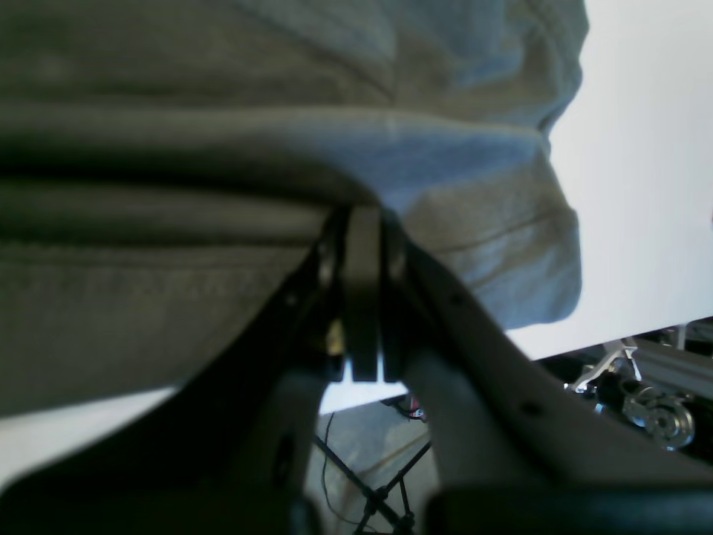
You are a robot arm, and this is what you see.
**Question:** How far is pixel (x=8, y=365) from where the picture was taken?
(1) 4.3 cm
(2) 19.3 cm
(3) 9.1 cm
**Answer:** 3

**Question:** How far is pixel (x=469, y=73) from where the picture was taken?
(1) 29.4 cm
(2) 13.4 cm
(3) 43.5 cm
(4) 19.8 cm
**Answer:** 2

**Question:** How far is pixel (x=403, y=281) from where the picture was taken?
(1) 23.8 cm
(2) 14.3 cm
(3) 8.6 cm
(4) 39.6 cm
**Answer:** 3

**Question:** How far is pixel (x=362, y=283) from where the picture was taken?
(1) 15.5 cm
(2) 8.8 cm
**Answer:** 2

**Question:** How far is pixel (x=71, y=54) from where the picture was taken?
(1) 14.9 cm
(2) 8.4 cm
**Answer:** 2

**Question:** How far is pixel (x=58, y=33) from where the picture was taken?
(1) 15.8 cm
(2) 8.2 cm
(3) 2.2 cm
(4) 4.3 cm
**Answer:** 2

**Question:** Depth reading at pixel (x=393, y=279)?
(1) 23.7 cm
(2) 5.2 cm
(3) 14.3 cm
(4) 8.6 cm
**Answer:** 4

